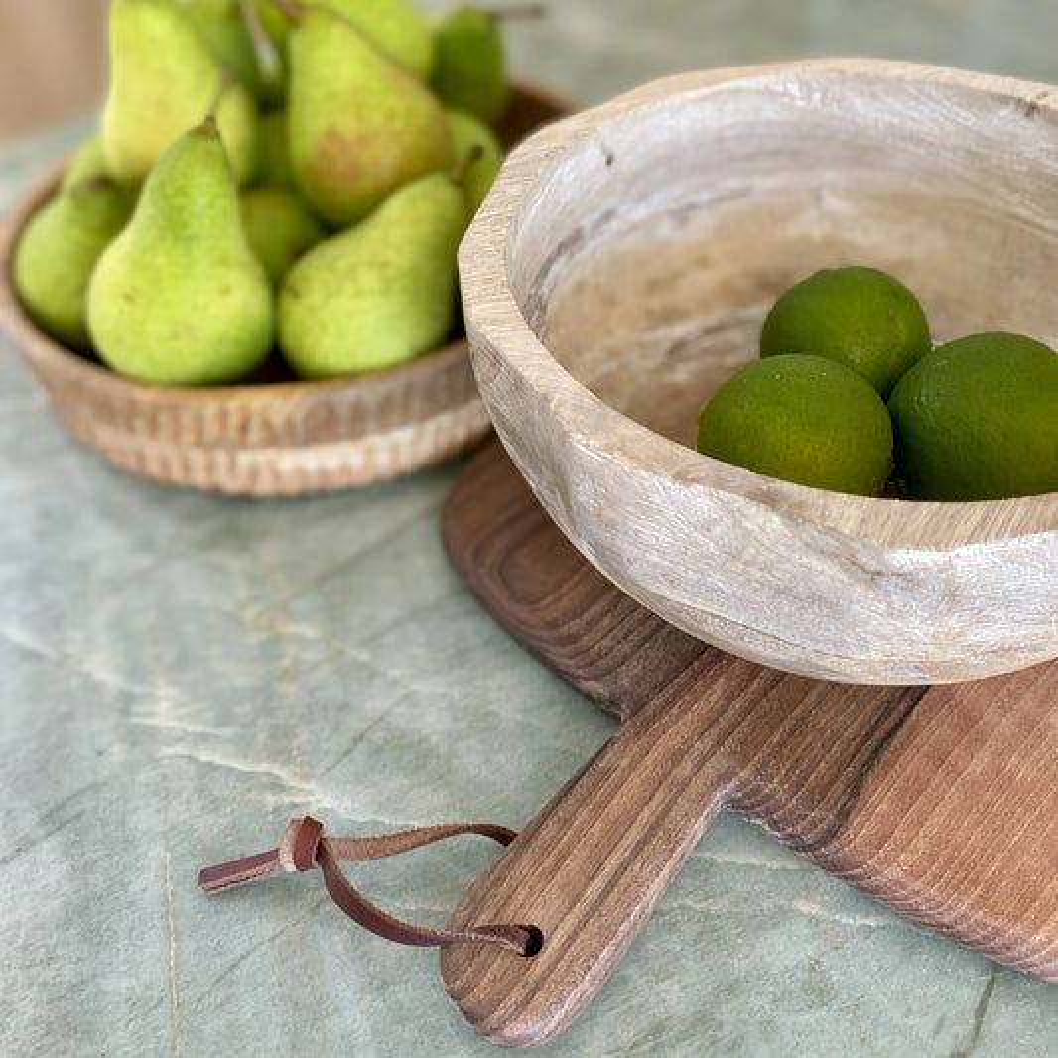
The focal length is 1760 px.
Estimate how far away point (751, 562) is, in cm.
45.2
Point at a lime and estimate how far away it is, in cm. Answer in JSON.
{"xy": [800, 425], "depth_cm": 51.5}
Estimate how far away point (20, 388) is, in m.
0.748
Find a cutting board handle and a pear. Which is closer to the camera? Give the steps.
Cutting board handle: pixel (596, 862), depth ≈ 50.2 cm
Pear: pixel (183, 276), depth ≈ 62.1 cm
Compare the depths: 50.2 < 62.1
Closer to the camera: cutting board handle
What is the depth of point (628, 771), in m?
0.523
